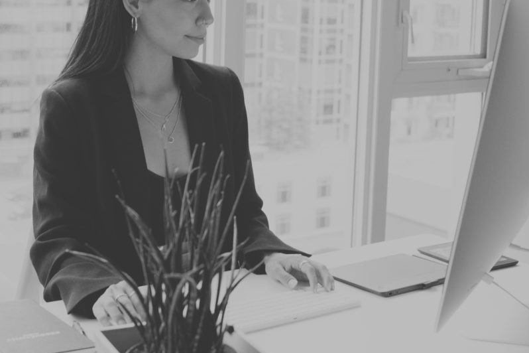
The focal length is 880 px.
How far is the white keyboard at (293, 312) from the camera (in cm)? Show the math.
Endpoints: (228, 324), (351, 295)
True size: about 22.4 cm
Apparent size = sqrt((351 - 228)^2 + (324 - 295)^2) = 126 px
Depth = focal length * true size / apparent size = 880 * 22.4 / 126 = 156.4 cm
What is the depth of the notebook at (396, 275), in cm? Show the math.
Endpoints: (346, 284), (446, 265)
True size: about 20.9 cm
Apparent size = sqrt((446 - 346)^2 + (284 - 265)^2) = 102 px
Depth = focal length * true size / apparent size = 880 * 20.9 / 102 = 180.3 cm
